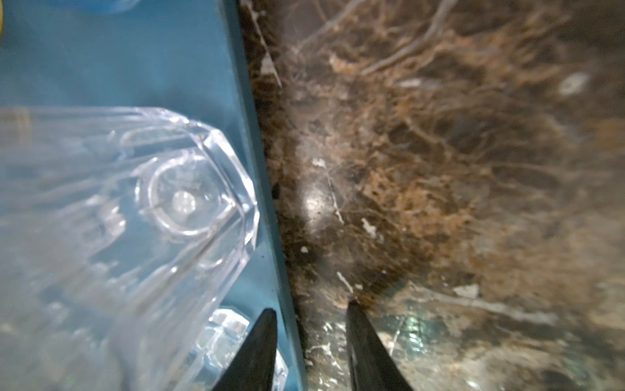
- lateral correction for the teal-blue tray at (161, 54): Left.
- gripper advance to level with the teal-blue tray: 2 centimeters.
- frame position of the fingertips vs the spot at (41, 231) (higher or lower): Lower.
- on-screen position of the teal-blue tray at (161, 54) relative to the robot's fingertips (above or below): Above.
